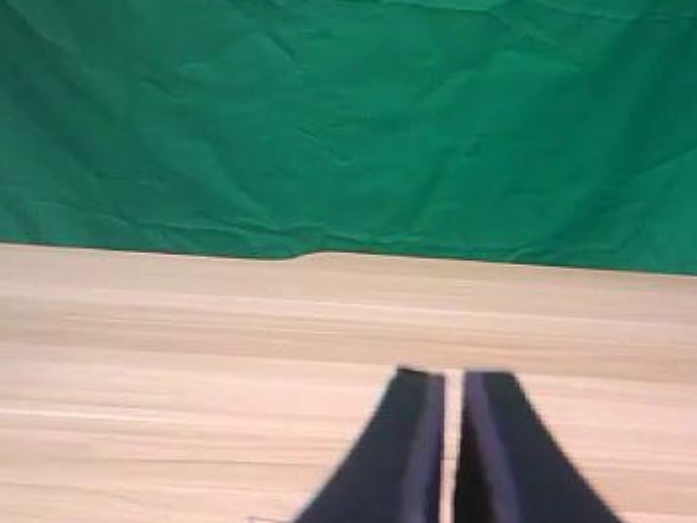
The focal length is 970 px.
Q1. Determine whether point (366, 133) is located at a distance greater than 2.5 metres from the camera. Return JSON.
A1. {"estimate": false}

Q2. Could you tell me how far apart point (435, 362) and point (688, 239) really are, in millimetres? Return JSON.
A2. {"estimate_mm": 530}

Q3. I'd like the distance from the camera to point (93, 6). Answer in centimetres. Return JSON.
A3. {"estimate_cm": 103.4}

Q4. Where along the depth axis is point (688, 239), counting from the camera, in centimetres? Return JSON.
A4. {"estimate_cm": 105.3}

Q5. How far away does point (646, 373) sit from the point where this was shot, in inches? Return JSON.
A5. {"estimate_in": 25.0}

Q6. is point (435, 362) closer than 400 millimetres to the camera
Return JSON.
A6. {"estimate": false}

